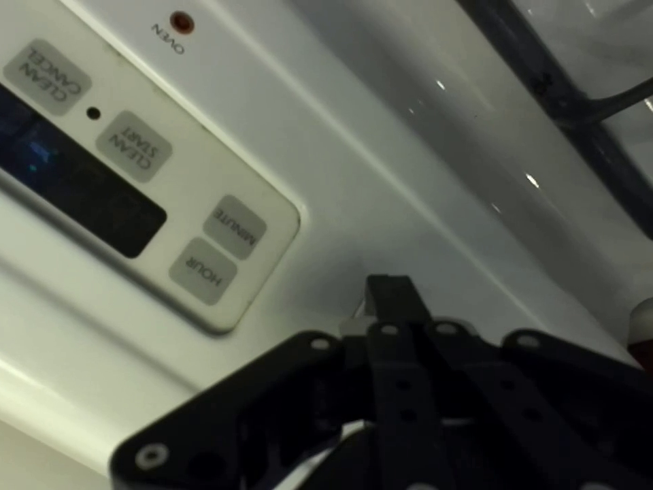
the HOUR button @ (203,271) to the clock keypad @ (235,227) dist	1.8 centimeters
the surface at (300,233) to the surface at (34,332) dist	8.7 centimeters
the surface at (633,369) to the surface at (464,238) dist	10.6 centimeters
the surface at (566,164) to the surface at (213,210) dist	25.4 centimeters
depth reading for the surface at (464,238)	21.4 centimeters
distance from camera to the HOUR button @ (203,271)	15.7 centimeters
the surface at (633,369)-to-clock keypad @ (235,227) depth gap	5.0 centimeters
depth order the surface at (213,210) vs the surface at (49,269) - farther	the surface at (213,210)
